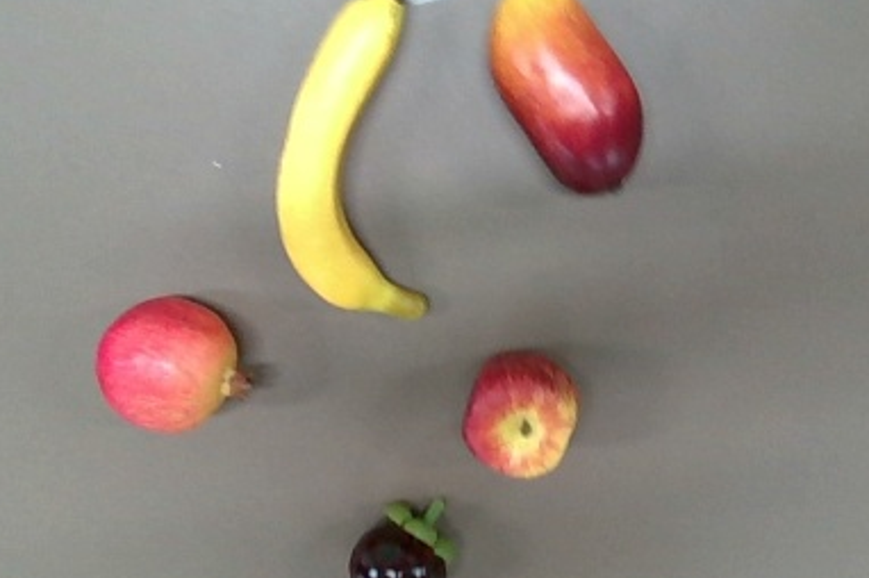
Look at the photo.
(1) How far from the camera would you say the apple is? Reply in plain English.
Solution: Along the camera's viewing axis, the apple is 498 millimetres out.
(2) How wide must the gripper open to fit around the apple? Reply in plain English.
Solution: The real width of the apple is roughly 62 millimetres.
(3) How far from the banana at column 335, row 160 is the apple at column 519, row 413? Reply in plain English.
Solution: The segment joining the apple and the banana has a length of 175 millimetres.
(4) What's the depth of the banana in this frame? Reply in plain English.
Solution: Along the camera's viewing axis, the banana is 491 millimetres out.
